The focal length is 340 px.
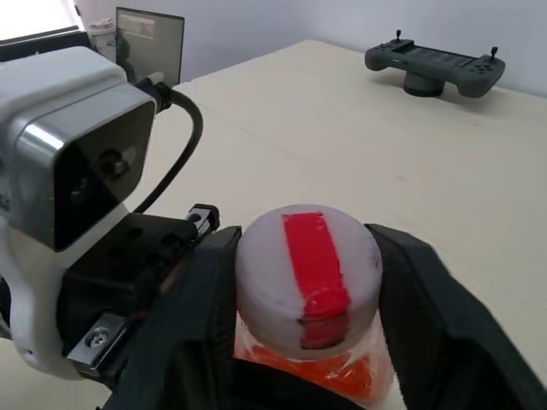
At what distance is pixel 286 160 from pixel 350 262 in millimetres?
370

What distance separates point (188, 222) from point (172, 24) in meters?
0.946

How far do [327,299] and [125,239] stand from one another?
3.27 inches

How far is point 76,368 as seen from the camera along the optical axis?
0.104 metres

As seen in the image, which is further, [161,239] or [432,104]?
[432,104]

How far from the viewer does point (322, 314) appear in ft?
0.241

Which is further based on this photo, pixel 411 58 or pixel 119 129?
pixel 411 58

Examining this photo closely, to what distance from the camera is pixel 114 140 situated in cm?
9.5

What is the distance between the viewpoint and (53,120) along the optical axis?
8.1 cm

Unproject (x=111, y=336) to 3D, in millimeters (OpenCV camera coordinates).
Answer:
(-48, 40, 103)

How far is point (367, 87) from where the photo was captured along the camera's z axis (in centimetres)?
60.1

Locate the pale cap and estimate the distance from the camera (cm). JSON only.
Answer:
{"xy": [308, 268], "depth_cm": 8.0}

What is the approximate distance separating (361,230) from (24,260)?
100mm

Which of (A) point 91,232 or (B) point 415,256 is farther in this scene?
(A) point 91,232

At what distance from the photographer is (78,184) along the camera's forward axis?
0.091m

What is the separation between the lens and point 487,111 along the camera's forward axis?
507 millimetres

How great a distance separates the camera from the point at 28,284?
10.3cm

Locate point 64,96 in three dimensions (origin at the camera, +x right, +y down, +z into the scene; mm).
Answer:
(-54, -29, 88)
